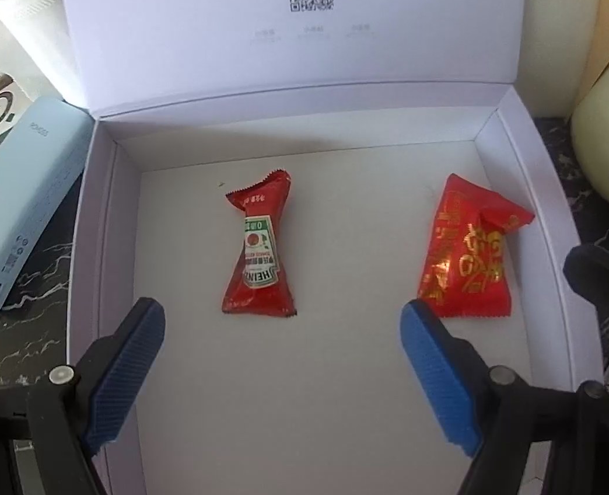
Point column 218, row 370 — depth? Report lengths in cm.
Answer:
~16.9 centimeters
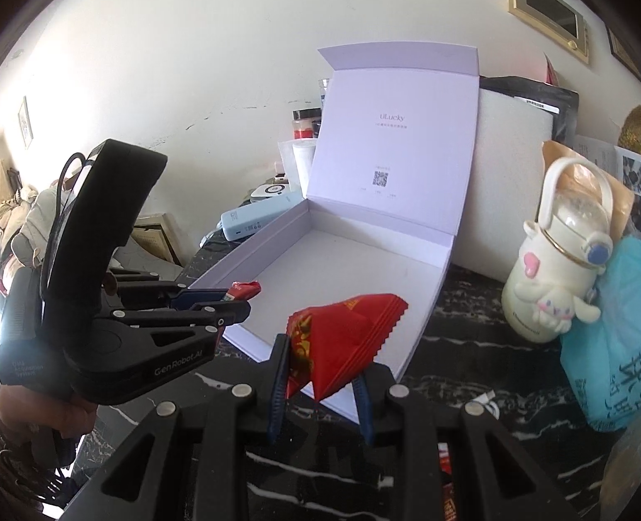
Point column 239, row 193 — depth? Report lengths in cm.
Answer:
~67.9 centimeters
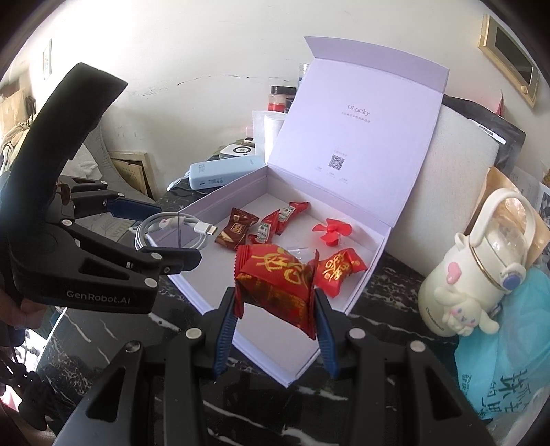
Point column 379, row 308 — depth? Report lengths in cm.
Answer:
~23.3 centimeters
